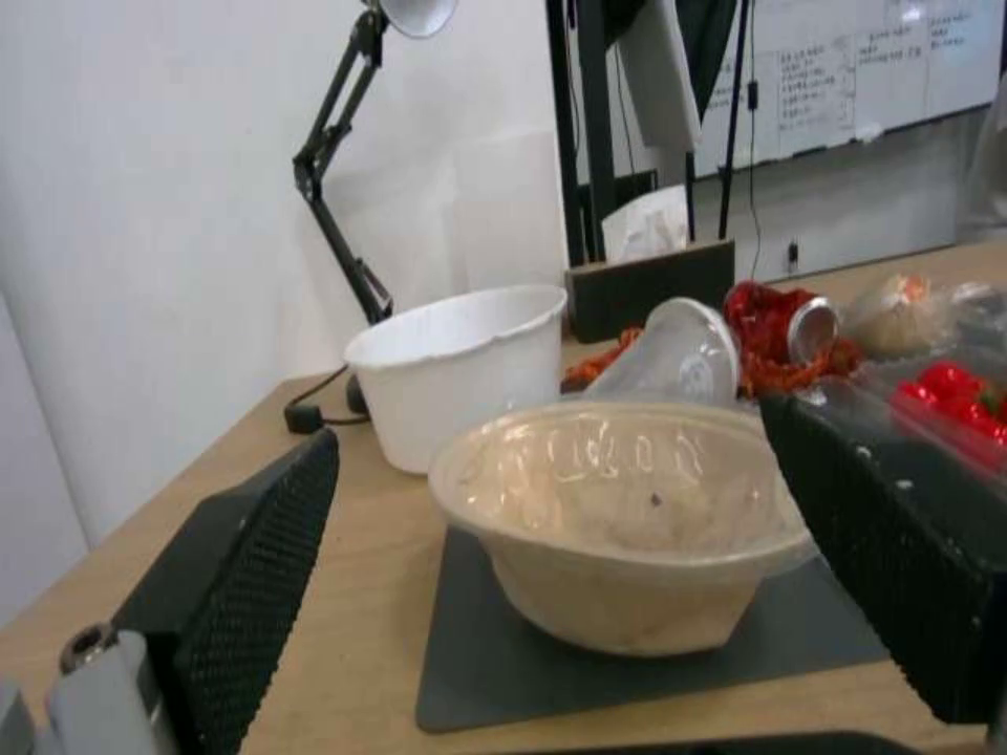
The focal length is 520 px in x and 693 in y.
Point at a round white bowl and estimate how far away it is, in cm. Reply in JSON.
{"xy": [461, 366], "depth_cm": 41.8}
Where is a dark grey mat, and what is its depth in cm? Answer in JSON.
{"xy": [473, 672], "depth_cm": 26.3}
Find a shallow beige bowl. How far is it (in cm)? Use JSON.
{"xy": [618, 523], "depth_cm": 30.9}
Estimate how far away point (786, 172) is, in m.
2.738
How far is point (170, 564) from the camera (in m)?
0.078
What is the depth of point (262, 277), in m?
0.817
